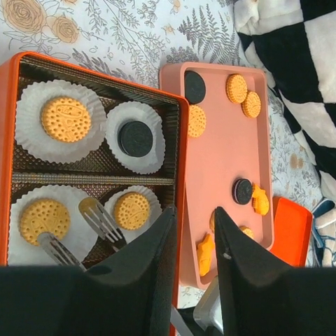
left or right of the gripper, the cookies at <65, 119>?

Left

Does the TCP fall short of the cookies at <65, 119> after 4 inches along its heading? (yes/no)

Yes

